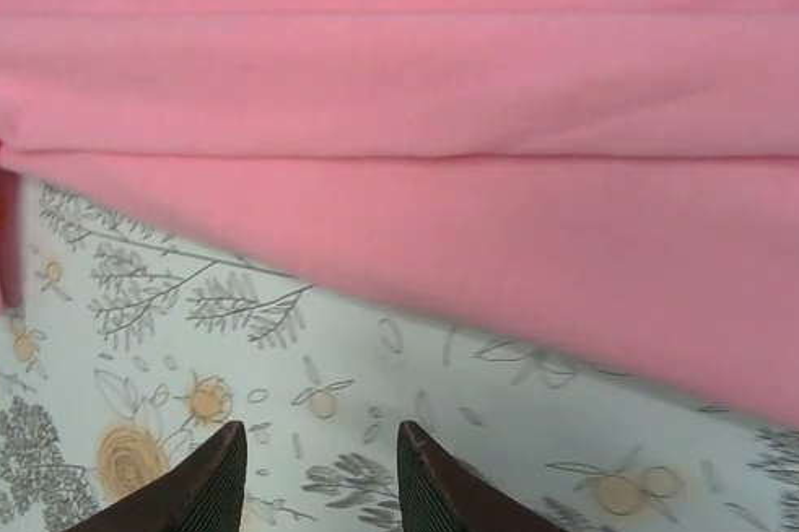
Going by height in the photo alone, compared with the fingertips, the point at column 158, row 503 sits lower.
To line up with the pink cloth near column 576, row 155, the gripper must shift right.
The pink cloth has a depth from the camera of 155 mm.
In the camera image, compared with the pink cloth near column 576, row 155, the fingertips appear lower.
